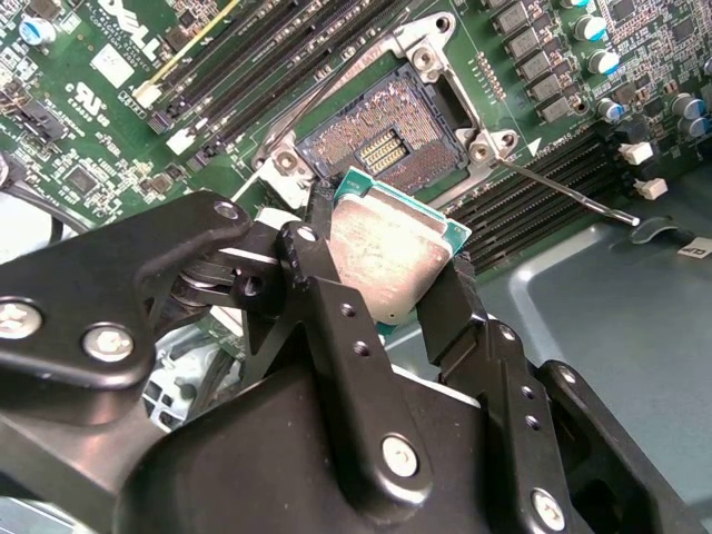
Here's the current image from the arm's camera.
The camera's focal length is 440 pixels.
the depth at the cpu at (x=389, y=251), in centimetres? approx. 13.9 centimetres
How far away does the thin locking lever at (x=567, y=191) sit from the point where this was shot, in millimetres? approx. 206 millimetres
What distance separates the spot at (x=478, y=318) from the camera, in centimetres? approx. 12.5 centimetres
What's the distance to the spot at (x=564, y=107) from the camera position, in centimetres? approx. 18.0 centimetres
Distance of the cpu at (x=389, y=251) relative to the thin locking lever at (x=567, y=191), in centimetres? approx. 11.6 centimetres
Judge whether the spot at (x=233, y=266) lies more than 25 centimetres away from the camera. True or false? false
